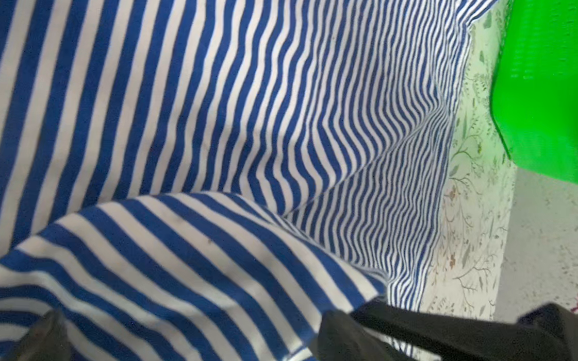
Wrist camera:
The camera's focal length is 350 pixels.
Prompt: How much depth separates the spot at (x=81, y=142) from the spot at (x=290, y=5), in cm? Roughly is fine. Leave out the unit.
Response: 6

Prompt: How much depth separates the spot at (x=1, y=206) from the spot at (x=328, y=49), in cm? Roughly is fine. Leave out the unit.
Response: 11

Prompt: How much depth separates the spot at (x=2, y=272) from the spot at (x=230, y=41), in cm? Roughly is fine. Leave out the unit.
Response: 5

